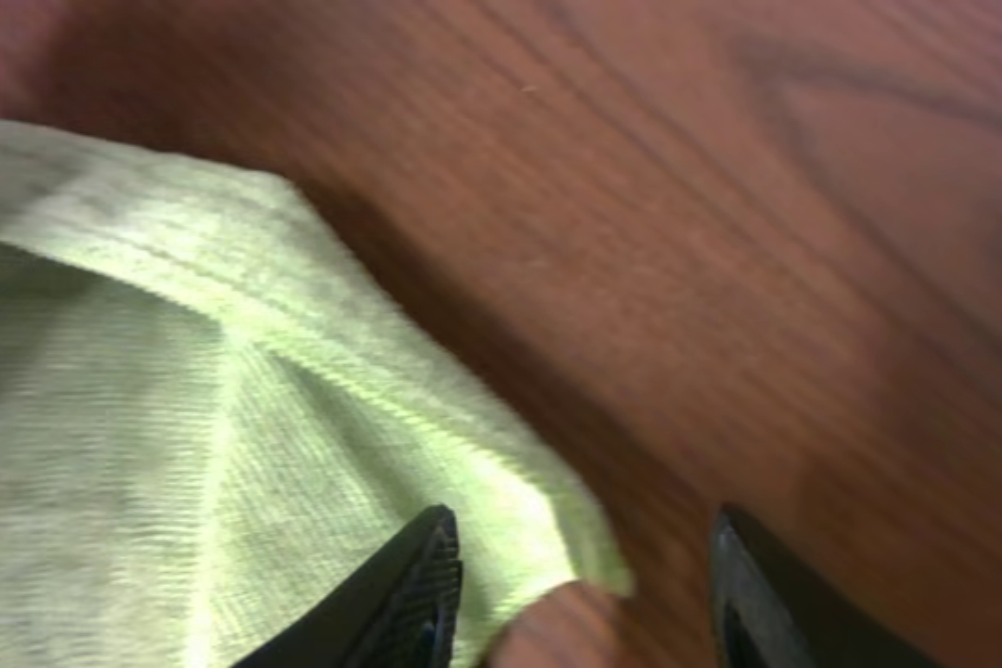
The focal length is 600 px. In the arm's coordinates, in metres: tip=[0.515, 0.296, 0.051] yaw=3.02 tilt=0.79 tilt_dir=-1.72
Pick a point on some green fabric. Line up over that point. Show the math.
Green fabric: at (236, 420)
Spot straight below the gripper: (570, 555)
Error right in the picture ≈ -0.083 m
Error up in the picture ≈ 0.030 m
Picture right, in the arm's axes = (cos(yaw), sin(yaw)) = (cos(3.02), sin(3.02)) = (-0.993, 0.121)
Picture up, in the arm's axes = (-sin(yaw), cos(yaw)) = (-0.121, -0.993)
Move = error right · picture right + error up · picture up = -0.083 · (-0.993, 0.121) + 0.030 · (-0.121, -0.993) = (0.079, -0.040) m
New position = tip + move = (0.515, 0.296) + (0.079, -0.040) = (0.594, 0.256) m
Distance to move = √(0.079² + (-0.040)²) = 0.089 m
Lined up to begin with (within 0.02 m)? 0.089 ≥ 0.02, so no
